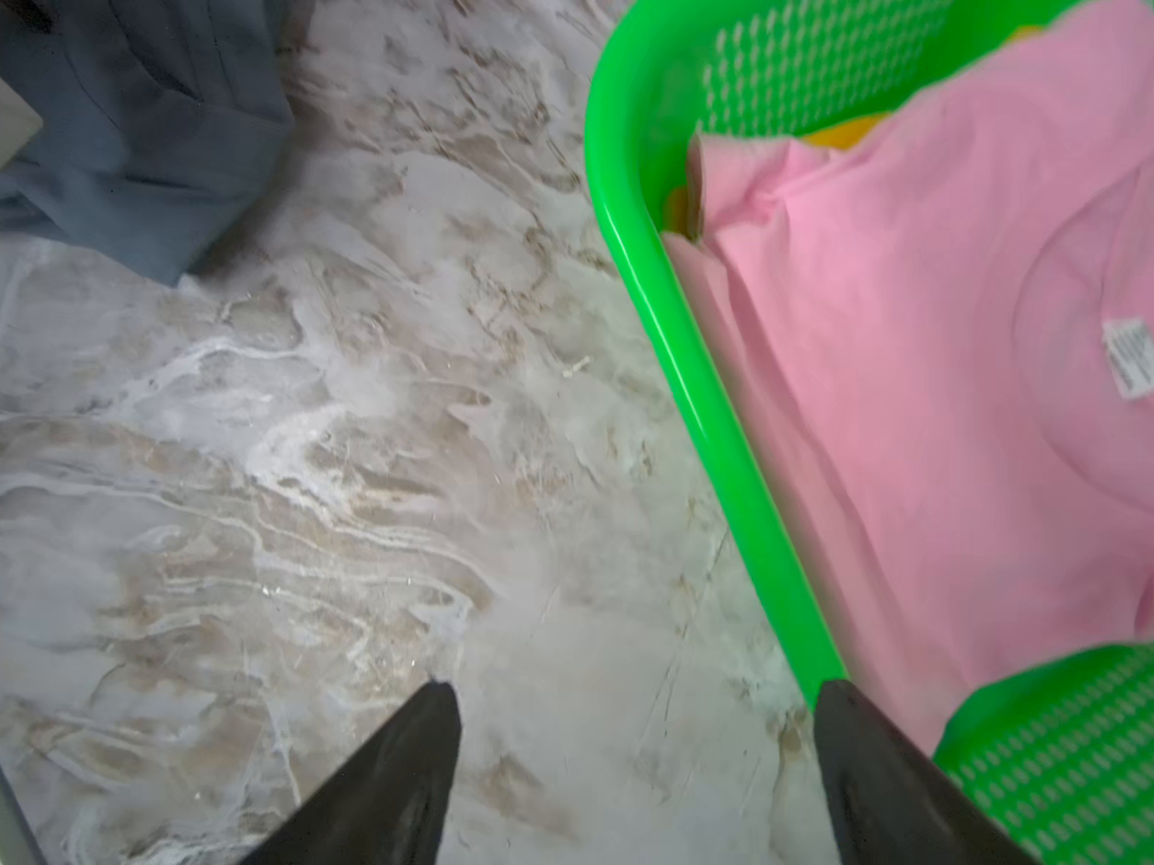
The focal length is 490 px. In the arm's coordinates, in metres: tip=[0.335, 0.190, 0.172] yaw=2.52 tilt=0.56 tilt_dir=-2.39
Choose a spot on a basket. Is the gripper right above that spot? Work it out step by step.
Basket: pixel (1126, 755)
Going straight down, the gripper lands at: (604, 562)
Error right in the picture ≈ 0.241 m
Error up in the picture ≈ -0.077 m
Picture right, in the arm's axes = (cos(yaw), sin(yaw)) = (cos(2.52), sin(2.52)) = (-0.813, 0.582)
Picture up, in the arm's axes = (-sin(yaw), cos(yaw)) = (-0.582, -0.813)
Move = error right × picture right + error up × picture up = 0.241 × (-0.813, 0.582) + (-0.077) × (-0.582, -0.813) = (-0.151, 0.203) m
Goal = tip + move = (0.335, 0.190) + (-0.151, 0.203) = (0.184, 0.393) m
Distance to move = √((-0.151)² + 0.203²) = 0.253 m
Lined up (within 0.02 m)? 0.253 ≥ 0.02, so no
